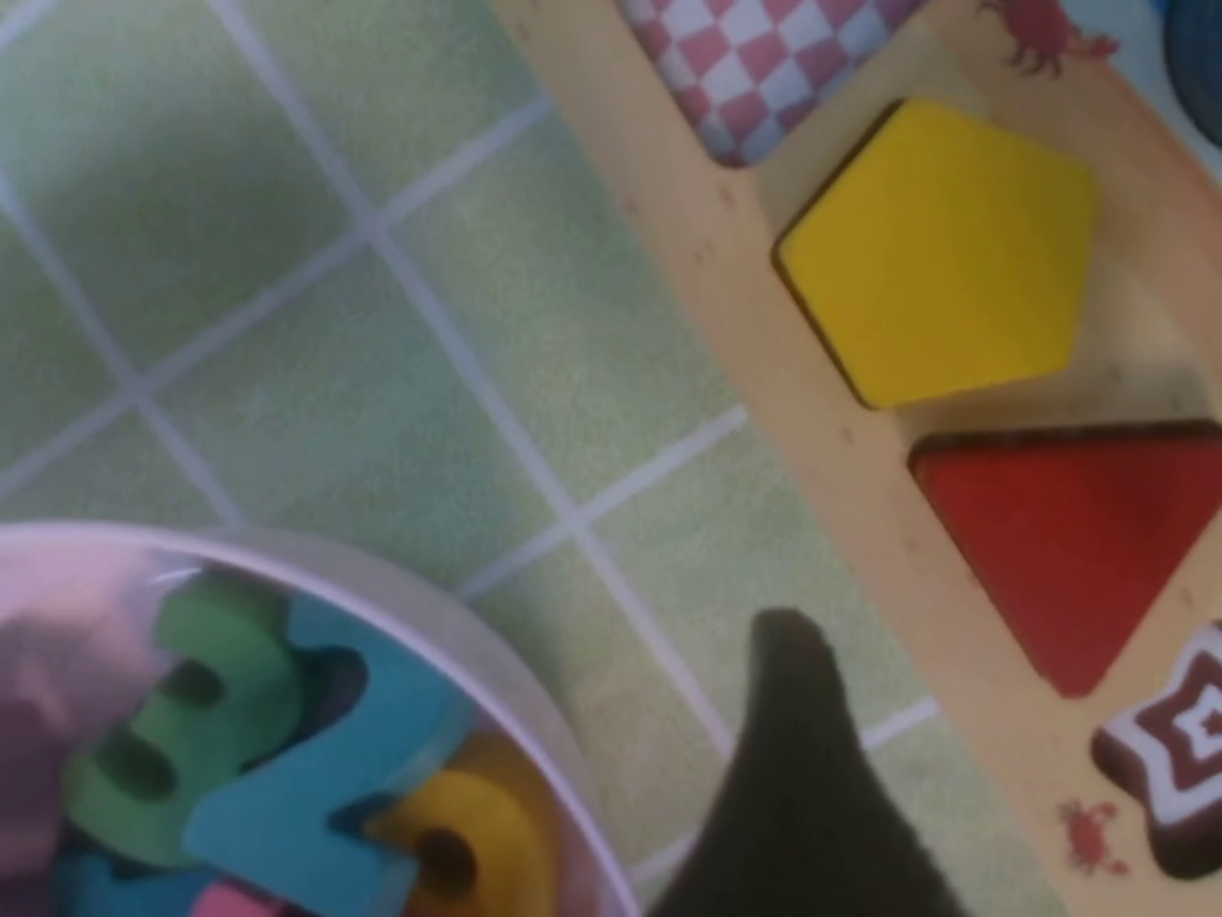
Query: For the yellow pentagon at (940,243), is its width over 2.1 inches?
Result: No.
